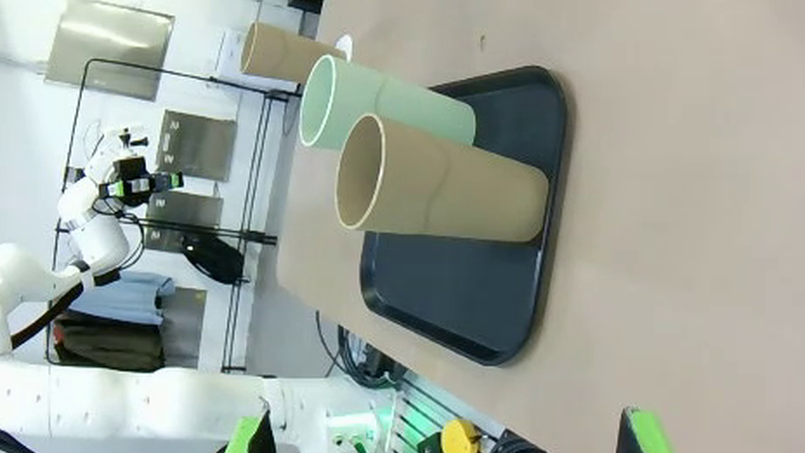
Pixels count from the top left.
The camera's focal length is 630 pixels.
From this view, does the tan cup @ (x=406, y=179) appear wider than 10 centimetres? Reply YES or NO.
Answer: NO.
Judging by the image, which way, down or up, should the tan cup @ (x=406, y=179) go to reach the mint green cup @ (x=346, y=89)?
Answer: Up.
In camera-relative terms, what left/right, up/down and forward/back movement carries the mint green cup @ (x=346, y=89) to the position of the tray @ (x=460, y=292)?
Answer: 10.1 centimetres right, 18.0 centimetres down and 7.6 centimetres forward.
